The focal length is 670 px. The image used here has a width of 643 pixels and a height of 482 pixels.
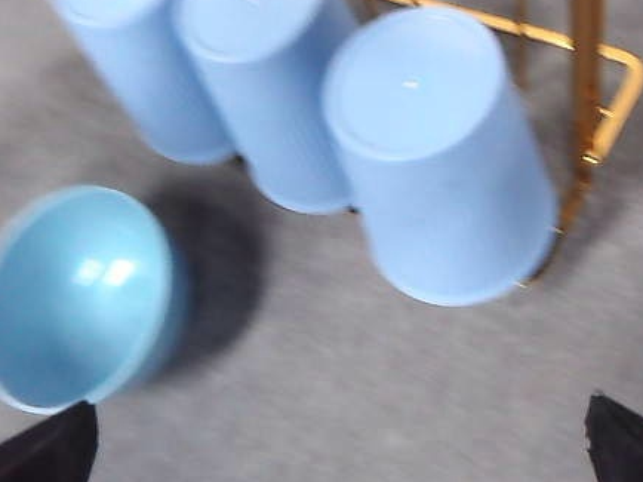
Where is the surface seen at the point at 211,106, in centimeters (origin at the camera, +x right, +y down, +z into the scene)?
(-5.2, -6.3, 31.8)

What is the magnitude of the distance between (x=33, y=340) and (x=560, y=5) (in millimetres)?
340

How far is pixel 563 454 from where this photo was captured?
29.0cm

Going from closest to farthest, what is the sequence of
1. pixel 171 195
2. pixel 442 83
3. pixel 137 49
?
pixel 442 83 → pixel 137 49 → pixel 171 195

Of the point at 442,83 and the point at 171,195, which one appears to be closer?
the point at 442,83

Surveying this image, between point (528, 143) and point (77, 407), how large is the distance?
0.169m

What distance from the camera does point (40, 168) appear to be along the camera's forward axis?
463 millimetres

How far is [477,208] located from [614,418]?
12.1cm

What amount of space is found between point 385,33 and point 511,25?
0.559ft

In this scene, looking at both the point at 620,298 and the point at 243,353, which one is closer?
the point at 620,298

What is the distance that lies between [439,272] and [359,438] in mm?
115

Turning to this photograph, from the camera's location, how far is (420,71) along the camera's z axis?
209mm

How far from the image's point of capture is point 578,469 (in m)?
0.286

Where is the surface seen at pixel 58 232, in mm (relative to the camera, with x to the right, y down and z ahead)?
(-148, -5, 383)

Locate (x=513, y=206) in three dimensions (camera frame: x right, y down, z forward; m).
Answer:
(0.067, -0.012, 0.232)

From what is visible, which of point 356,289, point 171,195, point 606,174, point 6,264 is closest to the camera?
point 606,174

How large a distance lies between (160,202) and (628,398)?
28.2 centimetres

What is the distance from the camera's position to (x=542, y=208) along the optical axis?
250 millimetres

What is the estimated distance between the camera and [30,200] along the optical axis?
0.457 m

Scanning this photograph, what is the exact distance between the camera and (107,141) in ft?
1.469

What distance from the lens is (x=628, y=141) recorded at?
319mm

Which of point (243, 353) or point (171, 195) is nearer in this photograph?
point (243, 353)

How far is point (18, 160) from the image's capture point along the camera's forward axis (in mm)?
473
